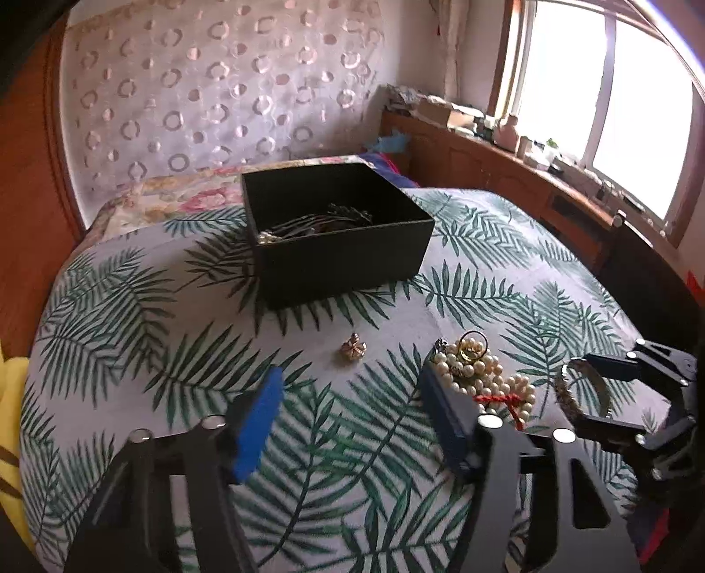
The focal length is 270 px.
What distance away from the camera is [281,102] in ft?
4.920

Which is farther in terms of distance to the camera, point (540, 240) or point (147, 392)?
point (540, 240)

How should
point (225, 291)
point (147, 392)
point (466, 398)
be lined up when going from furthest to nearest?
1. point (225, 291)
2. point (147, 392)
3. point (466, 398)

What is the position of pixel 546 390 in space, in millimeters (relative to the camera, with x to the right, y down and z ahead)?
(147, 68, 158)

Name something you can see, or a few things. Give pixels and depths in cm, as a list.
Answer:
- small gold charm [354, 351]: 16.5 cm
- black box [339, 251]: 17.0 cm

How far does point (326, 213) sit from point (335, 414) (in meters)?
0.203

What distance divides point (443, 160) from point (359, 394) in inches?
68.53

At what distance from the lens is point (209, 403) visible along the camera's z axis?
132mm

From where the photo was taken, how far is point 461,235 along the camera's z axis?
0.952ft

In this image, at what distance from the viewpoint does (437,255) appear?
25.4cm

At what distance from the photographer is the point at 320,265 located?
172 mm

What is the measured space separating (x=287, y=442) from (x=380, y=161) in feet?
4.844

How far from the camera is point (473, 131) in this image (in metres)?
1.406

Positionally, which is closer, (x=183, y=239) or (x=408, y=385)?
(x=408, y=385)

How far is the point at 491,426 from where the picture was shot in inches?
2.64

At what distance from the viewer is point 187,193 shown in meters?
0.931

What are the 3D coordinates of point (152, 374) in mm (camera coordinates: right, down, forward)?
(-129, 48, 135)

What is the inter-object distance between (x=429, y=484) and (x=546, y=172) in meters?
1.593
